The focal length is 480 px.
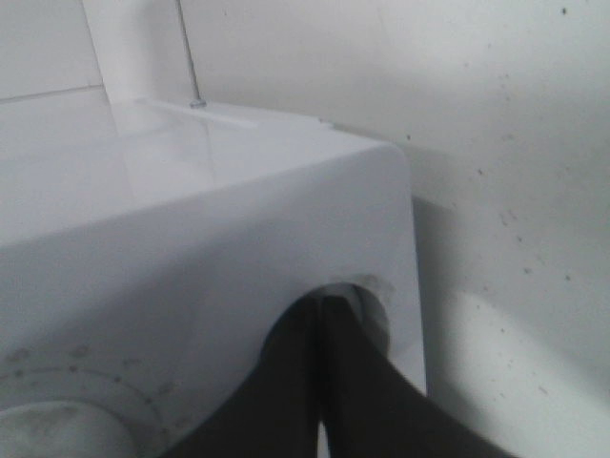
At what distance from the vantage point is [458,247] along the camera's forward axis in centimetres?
12.8

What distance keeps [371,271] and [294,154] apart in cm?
3.4

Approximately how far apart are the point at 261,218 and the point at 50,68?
76.6 cm

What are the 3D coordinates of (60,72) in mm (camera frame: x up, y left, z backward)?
(211, 373, -734)

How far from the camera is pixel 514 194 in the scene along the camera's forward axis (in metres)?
0.107

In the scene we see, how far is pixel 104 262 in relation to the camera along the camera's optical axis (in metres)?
0.086

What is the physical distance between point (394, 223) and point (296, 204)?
2.6 cm

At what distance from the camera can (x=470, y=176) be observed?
11.8 centimetres

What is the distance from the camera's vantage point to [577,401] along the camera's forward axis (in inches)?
4.08

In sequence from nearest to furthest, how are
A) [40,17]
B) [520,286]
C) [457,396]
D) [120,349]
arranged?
1. [120,349]
2. [520,286]
3. [457,396]
4. [40,17]

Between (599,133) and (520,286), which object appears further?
(520,286)

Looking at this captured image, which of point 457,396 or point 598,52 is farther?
point 457,396

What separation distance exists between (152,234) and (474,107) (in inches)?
3.04

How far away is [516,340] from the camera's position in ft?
0.381

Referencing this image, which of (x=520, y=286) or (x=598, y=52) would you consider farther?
(x=520, y=286)

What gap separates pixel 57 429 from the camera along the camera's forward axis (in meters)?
0.079

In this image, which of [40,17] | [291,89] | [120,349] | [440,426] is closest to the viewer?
[440,426]

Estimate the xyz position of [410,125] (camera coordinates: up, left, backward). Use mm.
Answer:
(24, -30, -135)

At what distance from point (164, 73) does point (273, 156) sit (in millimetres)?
318

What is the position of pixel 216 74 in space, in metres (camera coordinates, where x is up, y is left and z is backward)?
(0.082, 0.053, -0.287)

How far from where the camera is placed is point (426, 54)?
0.123 metres

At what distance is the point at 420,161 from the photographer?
5.27 inches

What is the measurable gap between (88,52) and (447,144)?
754 mm
